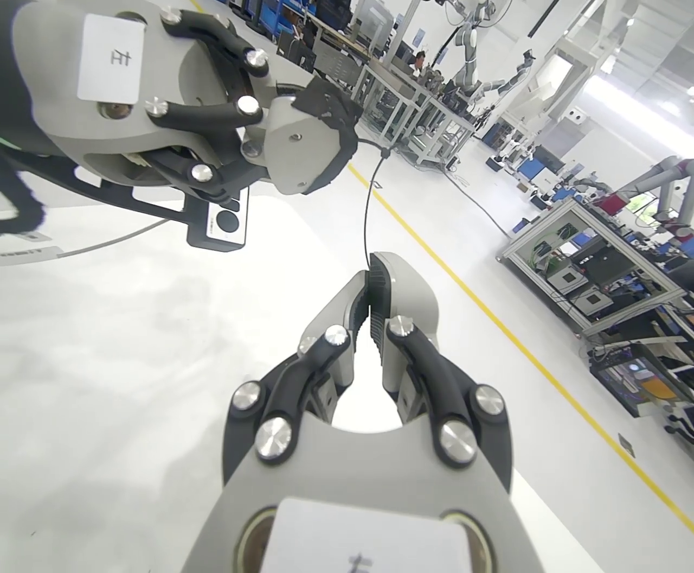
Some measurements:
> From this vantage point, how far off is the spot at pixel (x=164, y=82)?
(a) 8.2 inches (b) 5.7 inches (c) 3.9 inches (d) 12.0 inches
c
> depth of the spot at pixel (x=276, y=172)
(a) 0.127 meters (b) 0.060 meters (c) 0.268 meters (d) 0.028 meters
a
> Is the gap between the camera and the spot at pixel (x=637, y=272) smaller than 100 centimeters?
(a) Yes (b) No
b
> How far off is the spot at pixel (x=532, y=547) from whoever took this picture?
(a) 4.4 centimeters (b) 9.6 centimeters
a
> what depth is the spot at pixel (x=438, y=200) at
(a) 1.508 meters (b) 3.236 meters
b
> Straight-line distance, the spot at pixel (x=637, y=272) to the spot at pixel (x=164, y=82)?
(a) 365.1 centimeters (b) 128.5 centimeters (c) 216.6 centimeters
a
